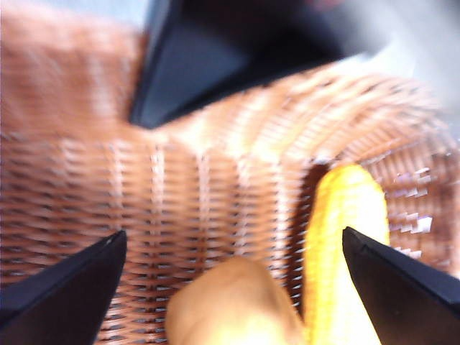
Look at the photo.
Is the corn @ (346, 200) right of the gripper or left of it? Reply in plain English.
For alignment with the corn @ (346, 200), the direction of travel is right.
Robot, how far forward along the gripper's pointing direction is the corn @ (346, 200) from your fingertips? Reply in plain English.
The approach depth from the fingertips to the corn @ (346, 200) is about 2.7 inches.
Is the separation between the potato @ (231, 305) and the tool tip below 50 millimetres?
Yes.
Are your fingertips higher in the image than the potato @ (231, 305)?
Yes.
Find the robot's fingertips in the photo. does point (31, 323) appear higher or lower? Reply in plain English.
In the photo, point (31, 323) appears lower than the robot's fingertips.
